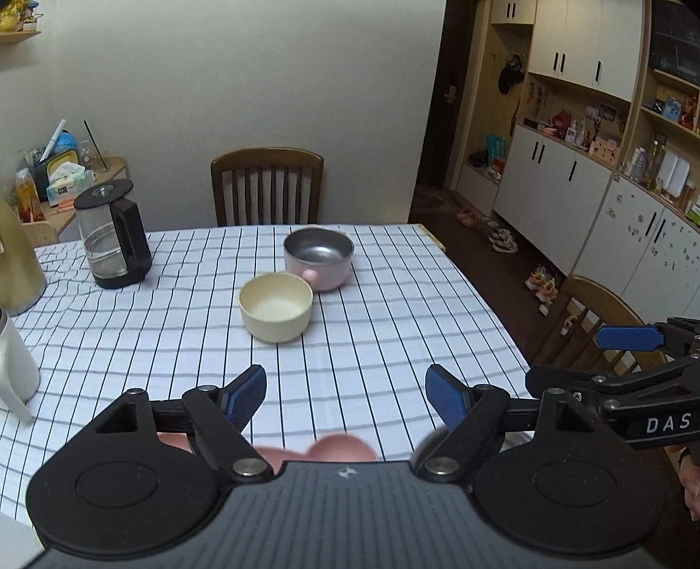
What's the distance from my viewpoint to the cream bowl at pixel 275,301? Somewhere near 0.523 metres.
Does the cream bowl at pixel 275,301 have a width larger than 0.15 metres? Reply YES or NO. NO.
